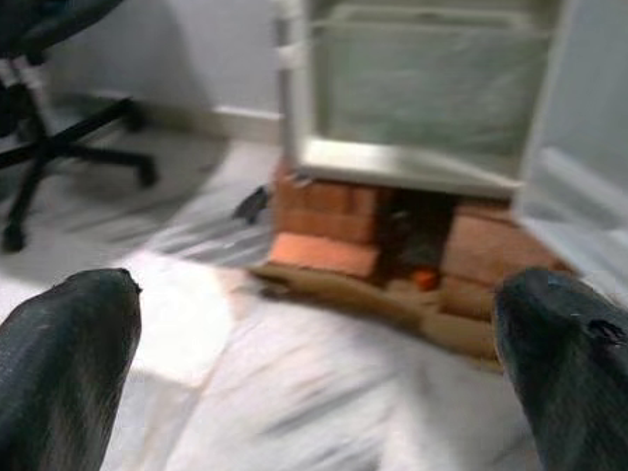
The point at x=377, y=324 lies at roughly 1.06 meters from the camera.
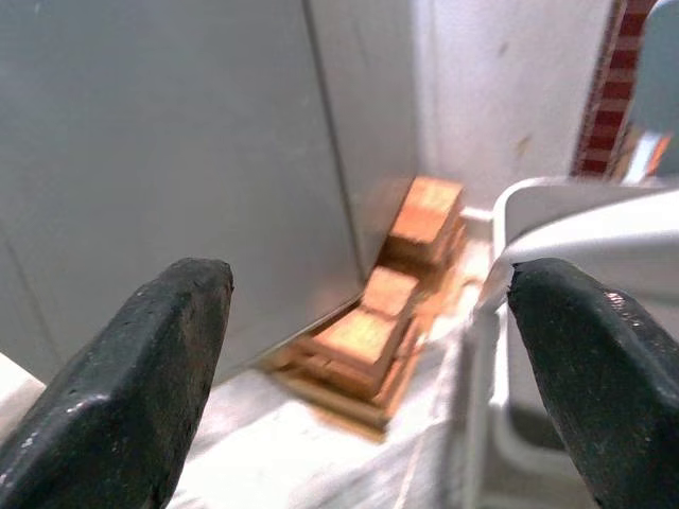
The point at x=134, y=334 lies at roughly 0.06 meters from the camera.
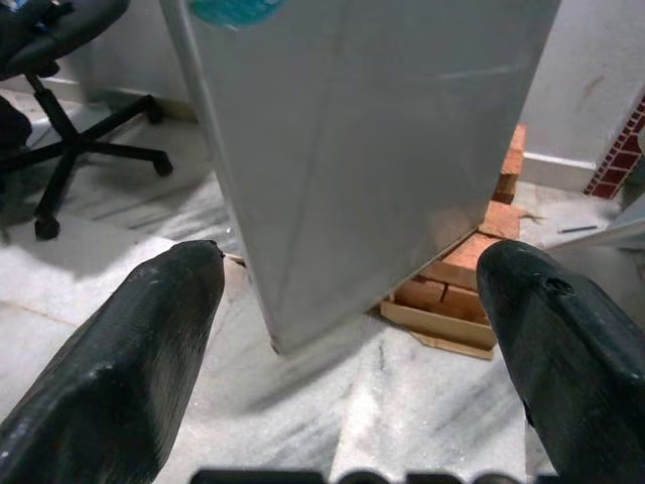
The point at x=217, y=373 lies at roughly 0.83 meters from the camera.
